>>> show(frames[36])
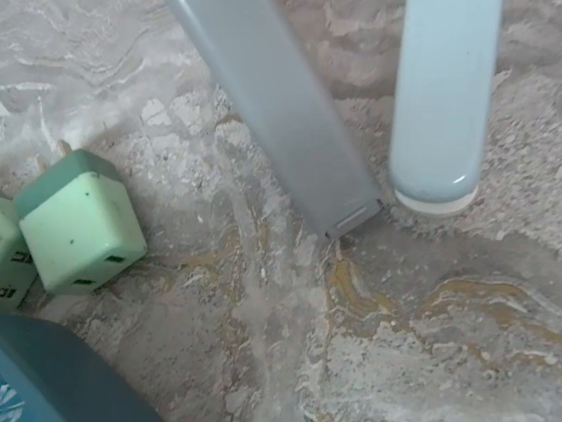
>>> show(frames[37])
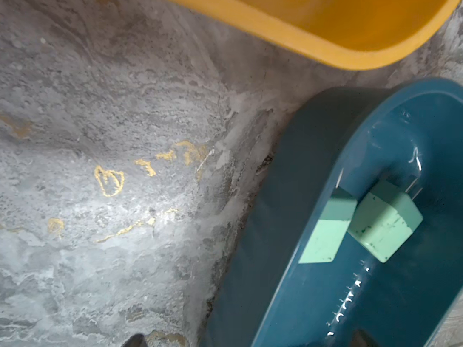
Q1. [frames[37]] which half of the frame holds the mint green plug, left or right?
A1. right

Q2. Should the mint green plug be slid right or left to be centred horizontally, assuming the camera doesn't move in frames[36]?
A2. right

